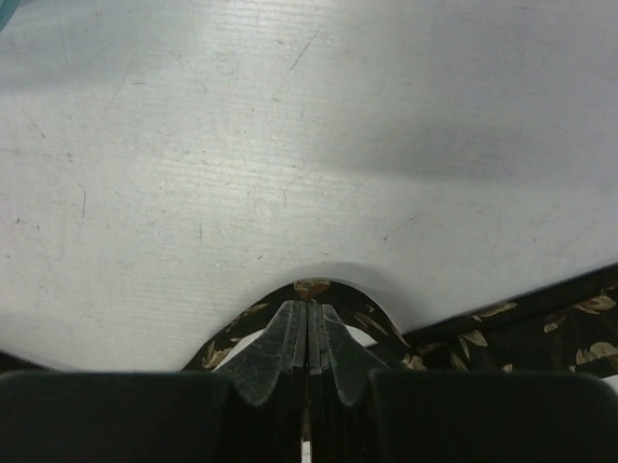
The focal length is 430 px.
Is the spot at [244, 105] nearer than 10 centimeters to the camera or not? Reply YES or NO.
NO

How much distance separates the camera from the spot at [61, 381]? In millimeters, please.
31 millimeters

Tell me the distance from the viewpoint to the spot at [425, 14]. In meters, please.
0.179 meters

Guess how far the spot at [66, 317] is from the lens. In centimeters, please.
27.8 centimeters

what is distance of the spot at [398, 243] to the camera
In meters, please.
0.229 meters

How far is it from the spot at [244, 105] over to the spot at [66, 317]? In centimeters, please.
19.0 centimeters

